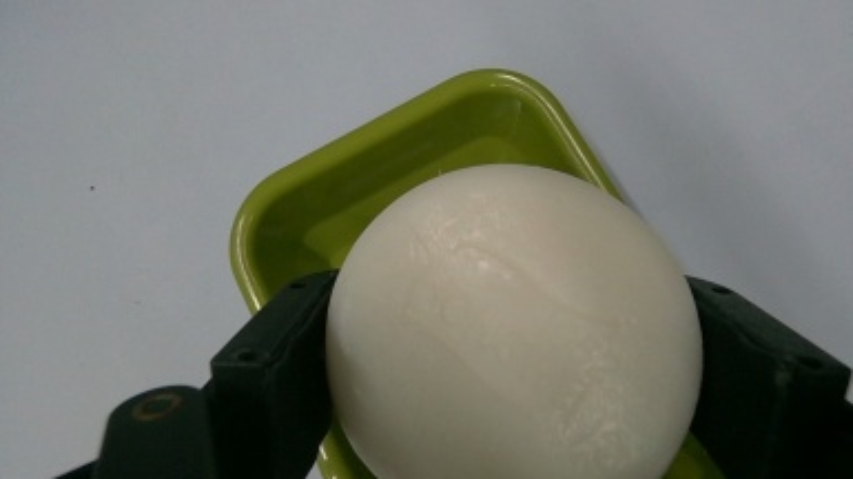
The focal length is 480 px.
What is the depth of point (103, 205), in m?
0.166
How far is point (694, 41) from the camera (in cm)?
15.8
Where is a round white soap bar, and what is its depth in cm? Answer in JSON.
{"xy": [515, 338], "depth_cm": 6.2}
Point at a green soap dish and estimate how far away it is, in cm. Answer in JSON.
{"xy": [488, 118], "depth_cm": 13.0}
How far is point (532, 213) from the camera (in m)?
0.070
